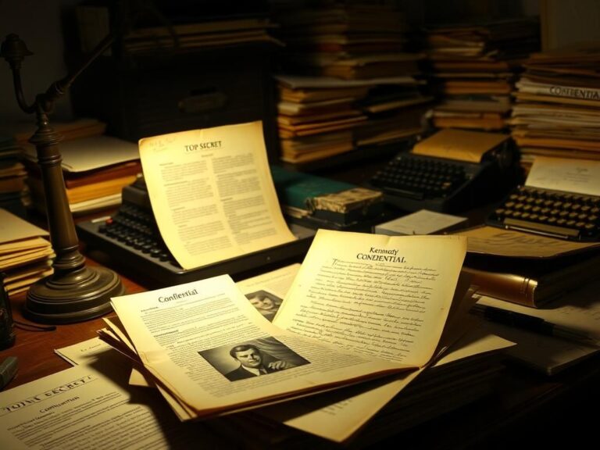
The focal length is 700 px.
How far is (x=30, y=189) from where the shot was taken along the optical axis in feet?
5.66

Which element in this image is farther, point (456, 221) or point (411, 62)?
point (411, 62)

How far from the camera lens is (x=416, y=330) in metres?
0.92

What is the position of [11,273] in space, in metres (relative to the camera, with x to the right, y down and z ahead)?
(-0.53, 0.09, 1.29)

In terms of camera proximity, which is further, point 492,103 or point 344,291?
point 492,103

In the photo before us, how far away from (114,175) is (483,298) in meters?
0.93

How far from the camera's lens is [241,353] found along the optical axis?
3.01 ft

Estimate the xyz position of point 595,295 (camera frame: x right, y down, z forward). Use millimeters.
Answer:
(493, 118, 1163)

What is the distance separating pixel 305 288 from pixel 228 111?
2.98 ft

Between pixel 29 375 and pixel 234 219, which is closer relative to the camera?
pixel 29 375

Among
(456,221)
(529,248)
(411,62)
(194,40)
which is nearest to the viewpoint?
(529,248)

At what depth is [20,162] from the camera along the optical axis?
1.74 metres

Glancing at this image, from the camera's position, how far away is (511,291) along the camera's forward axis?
1142 millimetres

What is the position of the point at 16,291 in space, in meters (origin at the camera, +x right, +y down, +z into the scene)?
(-0.53, 0.12, 1.30)

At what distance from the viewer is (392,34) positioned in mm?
2025

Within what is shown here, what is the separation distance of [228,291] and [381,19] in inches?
46.1

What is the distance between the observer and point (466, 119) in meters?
1.92

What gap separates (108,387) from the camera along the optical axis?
0.95m

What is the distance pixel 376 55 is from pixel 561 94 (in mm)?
604

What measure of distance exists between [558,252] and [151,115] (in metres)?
1.05

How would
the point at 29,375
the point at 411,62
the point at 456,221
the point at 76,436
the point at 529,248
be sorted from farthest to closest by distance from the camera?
1. the point at 411,62
2. the point at 456,221
3. the point at 529,248
4. the point at 29,375
5. the point at 76,436

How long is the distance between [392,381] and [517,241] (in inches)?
21.2

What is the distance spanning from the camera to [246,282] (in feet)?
4.13
